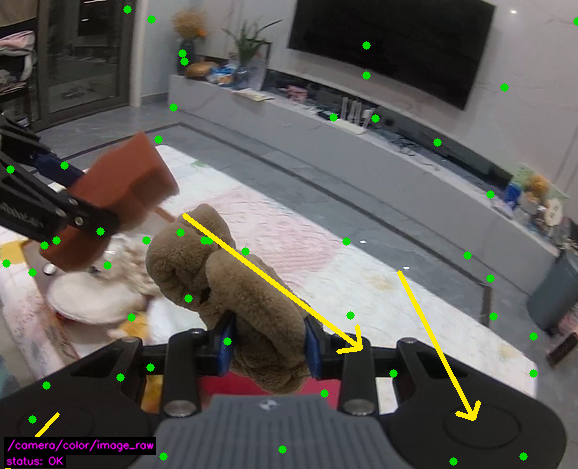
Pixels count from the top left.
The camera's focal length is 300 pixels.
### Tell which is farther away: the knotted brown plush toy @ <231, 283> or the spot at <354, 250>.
spot at <354, 250>

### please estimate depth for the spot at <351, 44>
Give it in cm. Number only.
156

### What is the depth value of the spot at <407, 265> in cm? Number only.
134

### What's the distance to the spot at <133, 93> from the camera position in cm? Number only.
229

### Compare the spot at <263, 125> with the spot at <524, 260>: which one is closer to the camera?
spot at <524, 260>

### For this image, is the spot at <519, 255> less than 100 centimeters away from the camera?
no

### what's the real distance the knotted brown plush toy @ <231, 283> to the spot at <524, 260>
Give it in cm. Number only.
182

